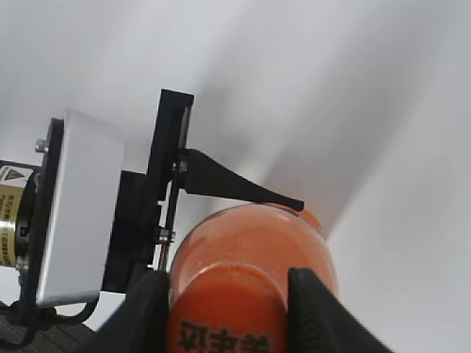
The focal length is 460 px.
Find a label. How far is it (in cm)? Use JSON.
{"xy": [11, 179], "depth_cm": 23.0}
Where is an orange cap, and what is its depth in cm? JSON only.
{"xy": [227, 324], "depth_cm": 10.3}
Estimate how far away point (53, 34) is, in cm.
37.4
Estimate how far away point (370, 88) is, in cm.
32.5
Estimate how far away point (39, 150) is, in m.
0.17
